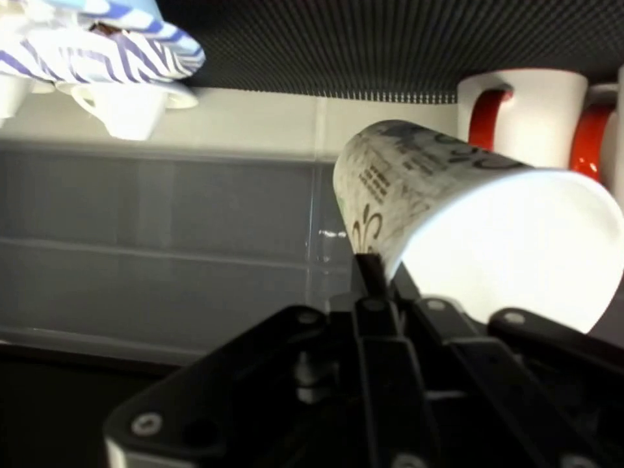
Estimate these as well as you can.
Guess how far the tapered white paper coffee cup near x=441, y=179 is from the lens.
16.2cm from the camera.
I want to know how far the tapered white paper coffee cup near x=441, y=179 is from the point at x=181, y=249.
Approximately 39.4cm.
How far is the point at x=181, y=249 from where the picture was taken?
The depth is 50.9cm.
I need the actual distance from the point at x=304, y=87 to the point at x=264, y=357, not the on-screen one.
Straight line: 37.0cm.
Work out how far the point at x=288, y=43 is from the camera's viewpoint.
Maybe 30.5cm.
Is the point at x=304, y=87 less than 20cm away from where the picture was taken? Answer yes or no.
no
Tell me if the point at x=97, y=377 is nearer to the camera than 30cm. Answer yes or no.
no
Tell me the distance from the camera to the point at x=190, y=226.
It's about 50.4cm away.
